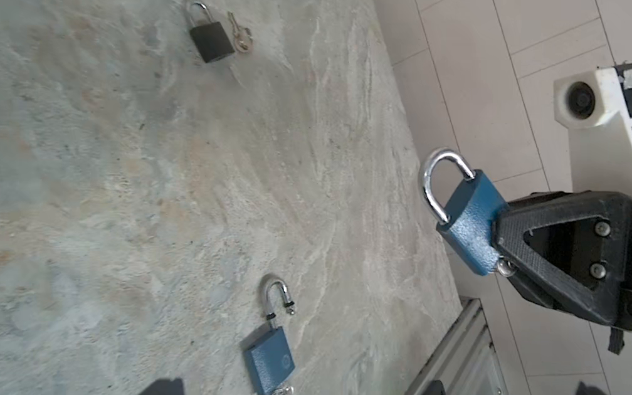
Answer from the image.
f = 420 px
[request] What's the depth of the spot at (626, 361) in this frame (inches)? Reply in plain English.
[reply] From the viewpoint of this photo, the spot at (626, 361) is 23.5 in away.
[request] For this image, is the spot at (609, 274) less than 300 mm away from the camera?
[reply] Yes
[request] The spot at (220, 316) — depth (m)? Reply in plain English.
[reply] The estimated depth of the spot at (220, 316) from the camera is 0.342 m.
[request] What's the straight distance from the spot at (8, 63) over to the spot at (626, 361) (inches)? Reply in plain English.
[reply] The actual distance between the spot at (8, 63) and the spot at (626, 361) is close to 31.2 in.
